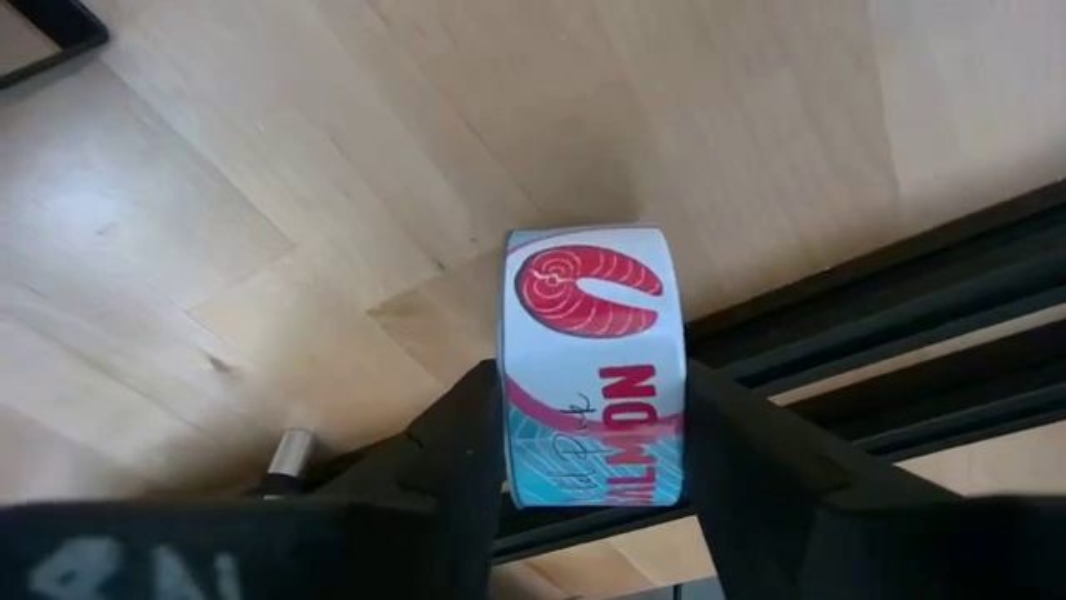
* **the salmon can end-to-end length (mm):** 55
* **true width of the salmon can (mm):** 33
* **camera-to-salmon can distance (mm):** 96
